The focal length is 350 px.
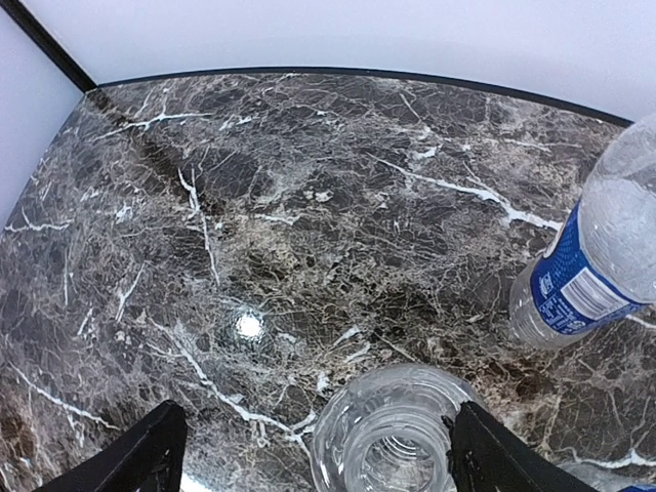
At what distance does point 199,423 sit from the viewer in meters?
0.266

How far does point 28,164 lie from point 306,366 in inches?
29.41

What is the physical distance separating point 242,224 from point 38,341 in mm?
343

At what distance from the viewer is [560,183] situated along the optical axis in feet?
0.862

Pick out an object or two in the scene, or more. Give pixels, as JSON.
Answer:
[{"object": "uncapped unlabelled bottle", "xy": [390, 441]}]

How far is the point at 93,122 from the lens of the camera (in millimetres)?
531

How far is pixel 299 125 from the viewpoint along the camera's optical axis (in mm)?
368

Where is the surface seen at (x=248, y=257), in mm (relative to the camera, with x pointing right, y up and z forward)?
(-64, -10, 318)

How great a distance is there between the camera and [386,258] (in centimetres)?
28.2

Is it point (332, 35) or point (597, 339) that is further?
point (332, 35)

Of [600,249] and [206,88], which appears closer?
[600,249]

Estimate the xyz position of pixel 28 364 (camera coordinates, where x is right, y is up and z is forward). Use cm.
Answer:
(-40.1, -16.2, 35.2)

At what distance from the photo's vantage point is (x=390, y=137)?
33.0 cm

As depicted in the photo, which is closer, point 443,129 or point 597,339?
point 597,339

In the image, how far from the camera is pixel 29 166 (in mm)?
575

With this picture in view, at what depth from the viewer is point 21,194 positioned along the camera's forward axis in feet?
1.864

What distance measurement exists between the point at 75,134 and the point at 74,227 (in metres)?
0.250

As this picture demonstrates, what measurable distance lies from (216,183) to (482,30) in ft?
1.077
